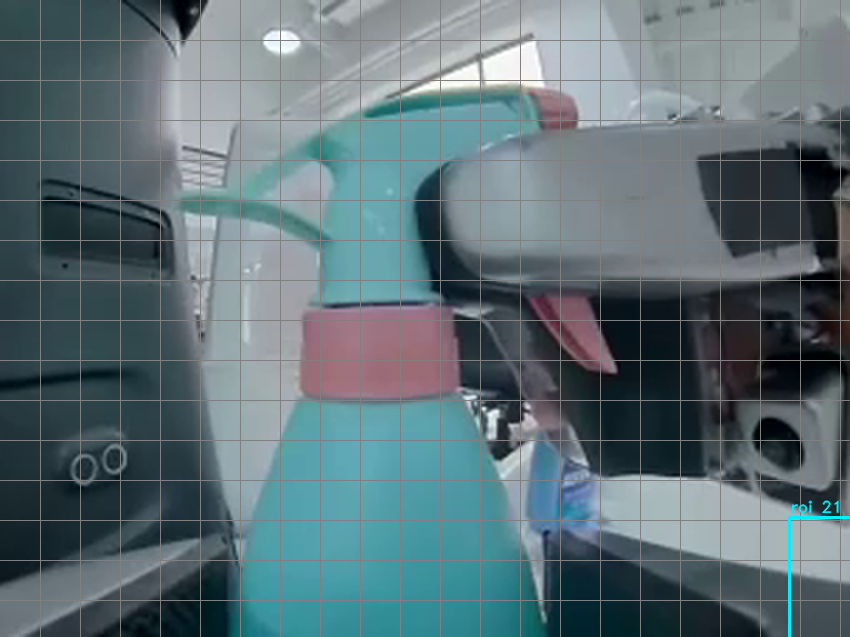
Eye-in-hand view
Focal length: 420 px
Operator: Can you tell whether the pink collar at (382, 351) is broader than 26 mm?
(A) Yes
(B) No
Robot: (B) No
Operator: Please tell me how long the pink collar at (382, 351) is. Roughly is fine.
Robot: 28 mm
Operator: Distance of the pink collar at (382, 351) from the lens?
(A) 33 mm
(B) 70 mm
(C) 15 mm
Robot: (B) 70 mm
